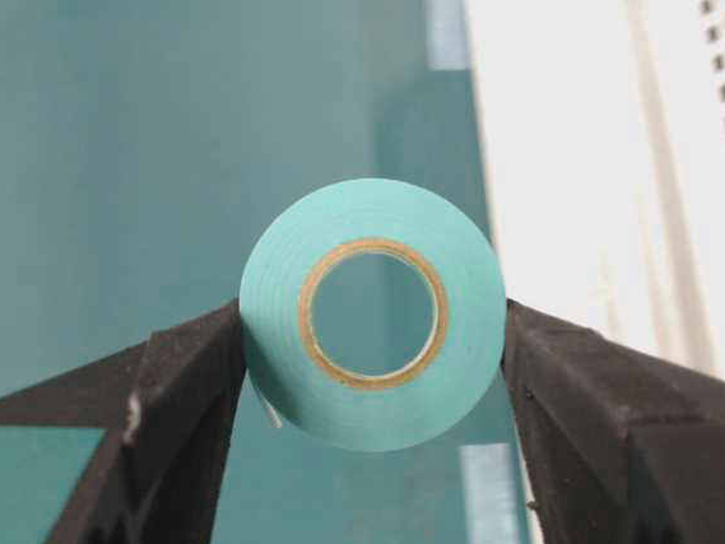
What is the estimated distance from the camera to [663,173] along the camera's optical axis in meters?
0.388

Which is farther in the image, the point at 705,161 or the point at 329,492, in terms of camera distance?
the point at 705,161

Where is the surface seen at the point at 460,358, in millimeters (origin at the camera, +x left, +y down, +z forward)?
(-18, 16, 150)

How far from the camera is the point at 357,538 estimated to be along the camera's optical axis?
0.311 metres

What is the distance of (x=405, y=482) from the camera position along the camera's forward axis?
1.054ft

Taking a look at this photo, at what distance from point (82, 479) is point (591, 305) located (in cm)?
30.4

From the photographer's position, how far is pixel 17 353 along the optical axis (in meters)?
0.312

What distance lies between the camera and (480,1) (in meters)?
0.400

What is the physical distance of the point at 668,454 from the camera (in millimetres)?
87

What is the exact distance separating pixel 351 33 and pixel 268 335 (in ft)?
0.882

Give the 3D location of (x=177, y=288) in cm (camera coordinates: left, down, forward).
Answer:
(7.4, 0.7, 33.2)

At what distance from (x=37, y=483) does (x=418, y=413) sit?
8.4cm

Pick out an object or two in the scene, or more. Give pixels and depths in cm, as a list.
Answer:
- roll (375, 314): 34.3 cm

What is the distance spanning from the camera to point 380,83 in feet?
1.251

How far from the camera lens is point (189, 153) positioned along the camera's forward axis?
353 mm

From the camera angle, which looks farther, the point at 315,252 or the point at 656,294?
the point at 656,294

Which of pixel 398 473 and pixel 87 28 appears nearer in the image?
pixel 398 473

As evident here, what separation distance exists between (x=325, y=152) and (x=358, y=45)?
5.9 centimetres
